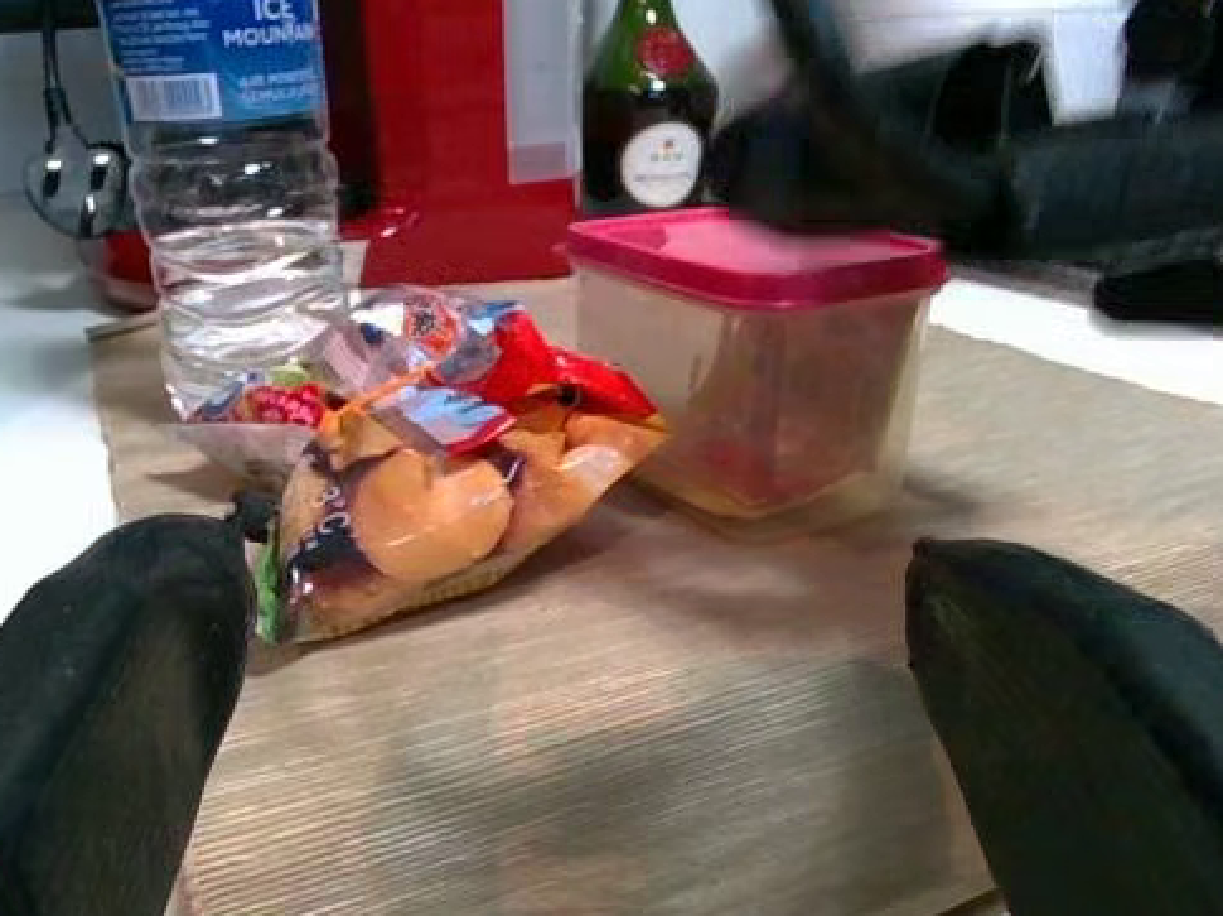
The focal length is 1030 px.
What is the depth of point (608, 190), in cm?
68.2
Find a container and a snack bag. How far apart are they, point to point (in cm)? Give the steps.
Container: pixel (752, 349), depth: about 24.1 cm
Snack bag: pixel (424, 478), depth: about 21.1 cm
Difference across the image: about 8.0 cm
Depth difference = 24.1 - 21.1 = 3.0 cm
Total distance = sqrt(difference across the image^2 + depth difference^2) = sqrt(8.0^2 + 3.0^2) = 8.5 cm
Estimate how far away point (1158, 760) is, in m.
0.064
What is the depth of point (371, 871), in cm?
17.5
